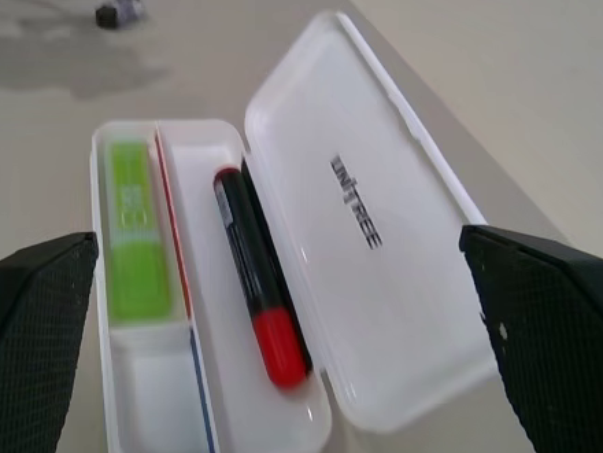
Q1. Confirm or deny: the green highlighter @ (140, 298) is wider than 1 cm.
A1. yes

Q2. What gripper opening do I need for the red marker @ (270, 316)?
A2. Probably around 1.5 cm.

